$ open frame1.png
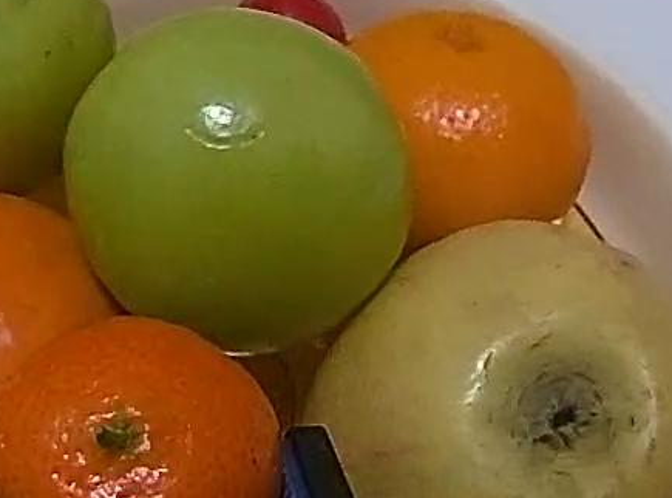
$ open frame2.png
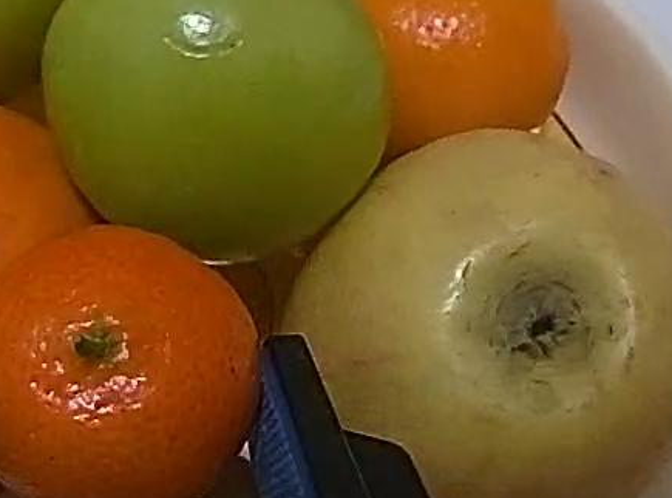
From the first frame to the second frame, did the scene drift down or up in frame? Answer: up
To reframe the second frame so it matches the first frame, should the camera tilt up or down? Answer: up
